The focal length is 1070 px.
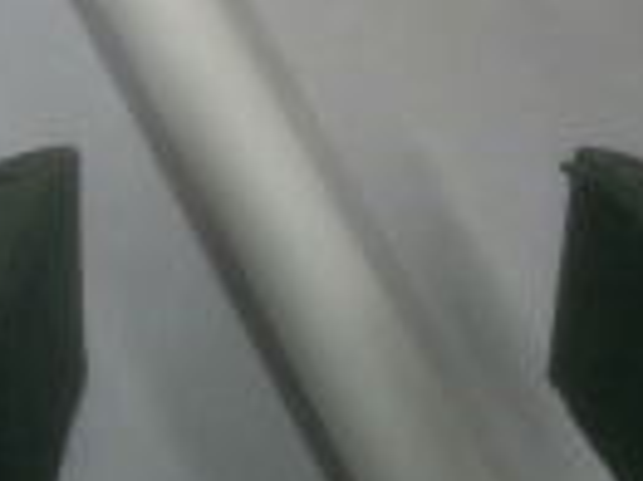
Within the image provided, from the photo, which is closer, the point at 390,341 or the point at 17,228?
the point at 17,228

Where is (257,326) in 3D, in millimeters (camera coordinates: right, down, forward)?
(-8, 10, 126)

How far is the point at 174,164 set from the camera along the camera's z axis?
0.417 feet

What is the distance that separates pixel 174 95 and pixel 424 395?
0.145 ft

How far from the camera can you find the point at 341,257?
12.2 centimetres

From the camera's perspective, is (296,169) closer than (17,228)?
No

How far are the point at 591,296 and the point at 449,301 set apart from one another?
0.037m

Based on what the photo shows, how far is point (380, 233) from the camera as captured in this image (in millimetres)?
128

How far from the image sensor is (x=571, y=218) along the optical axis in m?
0.095

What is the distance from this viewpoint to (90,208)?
126mm

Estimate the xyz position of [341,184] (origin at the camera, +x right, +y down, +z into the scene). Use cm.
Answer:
(0.2, -0.7, 12.9)

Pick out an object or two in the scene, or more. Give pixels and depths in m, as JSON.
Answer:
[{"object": "white marker", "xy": [267, 228], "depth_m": 0.121}]

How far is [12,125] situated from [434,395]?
58 mm

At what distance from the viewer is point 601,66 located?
133mm

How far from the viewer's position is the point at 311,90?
0.424 feet

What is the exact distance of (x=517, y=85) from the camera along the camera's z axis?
0.432ft
